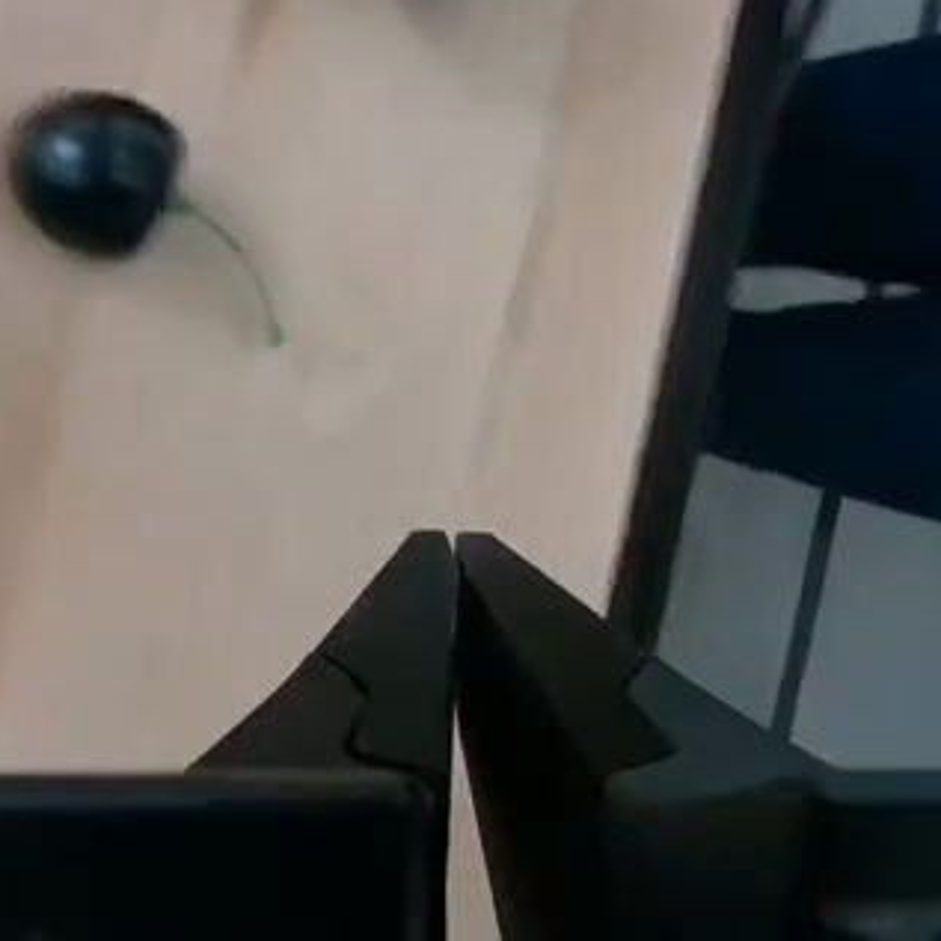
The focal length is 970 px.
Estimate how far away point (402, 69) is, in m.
0.19
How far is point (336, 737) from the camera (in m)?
0.06
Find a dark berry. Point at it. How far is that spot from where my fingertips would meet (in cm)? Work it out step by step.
Where the fingertips would meet: pixel (470, 584), depth ≈ 11.0 cm
Dark berry: pixel (93, 176), depth ≈ 13.7 cm
Forward = object depth − fingertip depth = 13.7 − 11.0 = 2.7 cm
Right of the fingertips ≈ -5.1 cm
Down from the fingertips ≈ -5.3 cm
Straight-line distance = √(forward² + right² + down²) = √(2.7² + (-5.1)² + (-5.3)²) = 7.8 cm
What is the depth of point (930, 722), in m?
1.84
